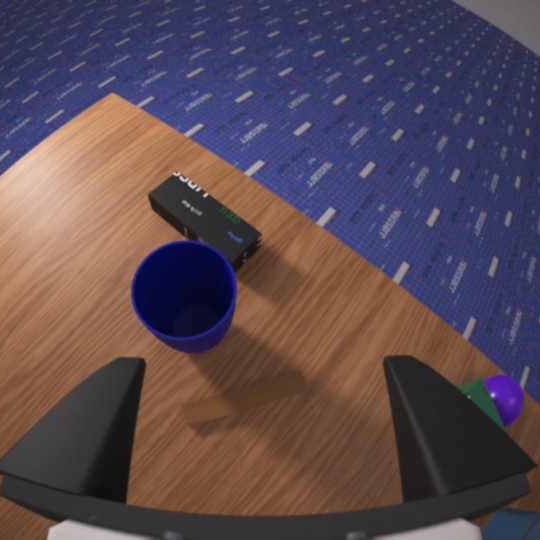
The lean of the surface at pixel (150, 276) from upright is 2°.
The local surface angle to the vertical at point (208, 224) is 90°.
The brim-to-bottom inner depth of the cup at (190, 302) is 98 millimeters.
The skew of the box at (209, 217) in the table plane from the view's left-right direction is 39°.
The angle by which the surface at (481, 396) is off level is 0°.
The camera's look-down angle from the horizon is 64°.
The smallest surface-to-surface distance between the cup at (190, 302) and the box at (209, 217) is 33 millimeters.
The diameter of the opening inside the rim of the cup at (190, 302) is 68 millimeters.
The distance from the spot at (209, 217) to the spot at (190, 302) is 85 millimeters.
